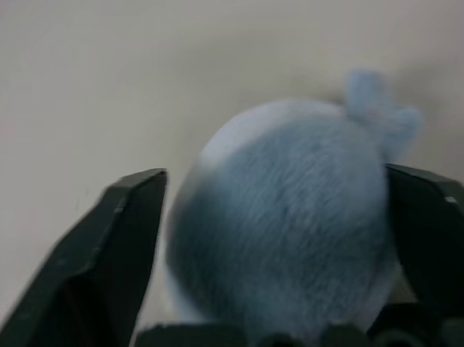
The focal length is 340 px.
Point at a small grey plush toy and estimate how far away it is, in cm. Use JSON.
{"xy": [280, 246], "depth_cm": 8.0}
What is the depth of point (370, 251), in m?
0.083
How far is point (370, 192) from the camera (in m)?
0.085
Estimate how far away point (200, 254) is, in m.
0.085
